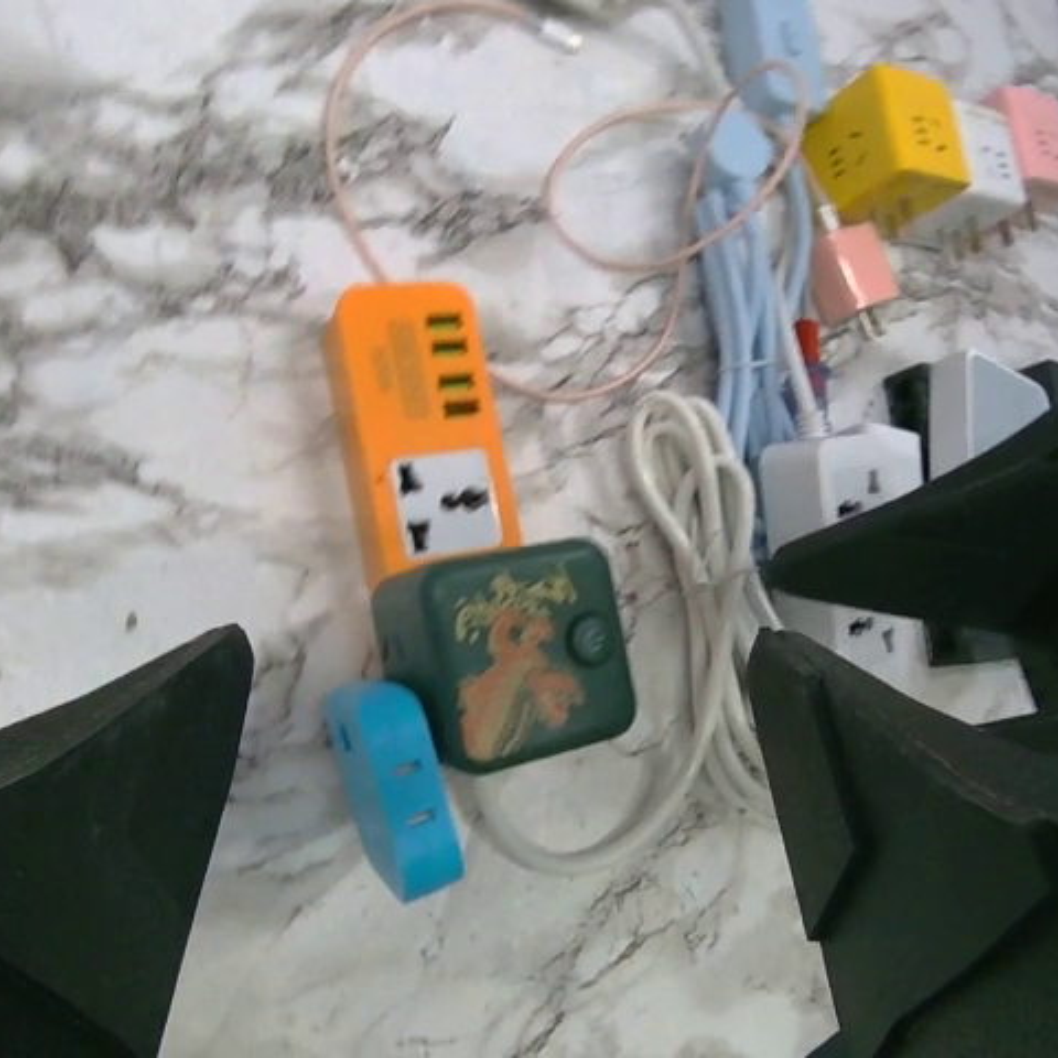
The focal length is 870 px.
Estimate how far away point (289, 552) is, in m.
0.293
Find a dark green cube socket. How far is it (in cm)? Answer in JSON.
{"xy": [505, 640], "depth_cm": 22.3}
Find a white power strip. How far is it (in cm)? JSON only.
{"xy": [818, 483], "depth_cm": 34.9}
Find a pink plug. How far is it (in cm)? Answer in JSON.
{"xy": [1039, 126], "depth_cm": 49.9}
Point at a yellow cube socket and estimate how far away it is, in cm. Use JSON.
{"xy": [882, 153], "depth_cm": 42.8}
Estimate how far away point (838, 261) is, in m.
0.433
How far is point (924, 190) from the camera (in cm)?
44.6
